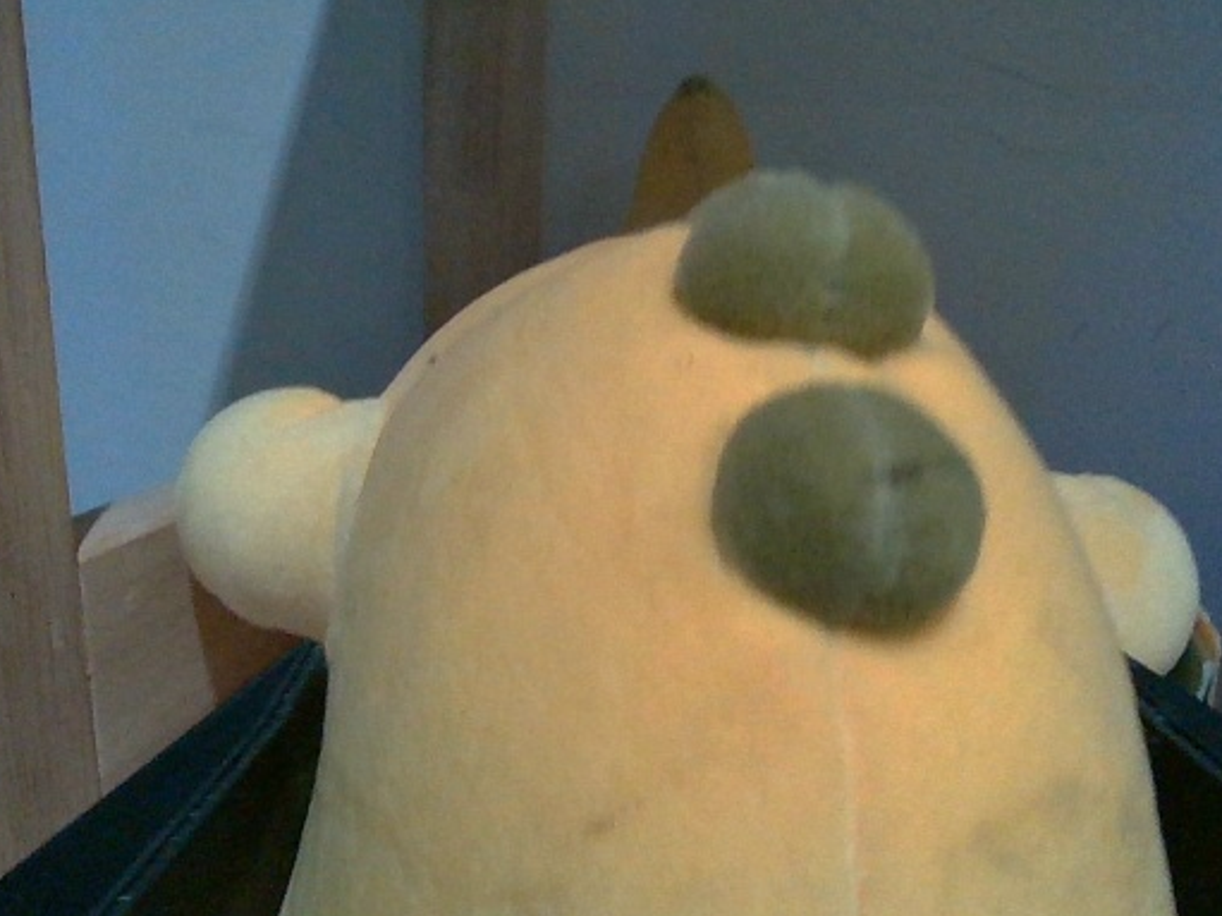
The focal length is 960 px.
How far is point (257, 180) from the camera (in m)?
0.39
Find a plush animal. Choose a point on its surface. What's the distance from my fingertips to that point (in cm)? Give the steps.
Where the fingertips would meet: pixel (688, 681), depth ≈ 10.0 cm
Plush animal: pixel (687, 694), depth ≈ 6.5 cm
Ahead = object depth − fingertip depth = 6.5 − 10.0 = -3.5 cm
Right of the fingertips ≈ -0.3 cm
Down from the fingertips ≈ -0.7 cm
Straight-line distance = √(ahead² + right² + down²) = √((-3.5)² + (-0.3)² + (-0.7)²) = 3.6 cm
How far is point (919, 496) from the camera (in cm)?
6.6
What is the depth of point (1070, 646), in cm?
8.0
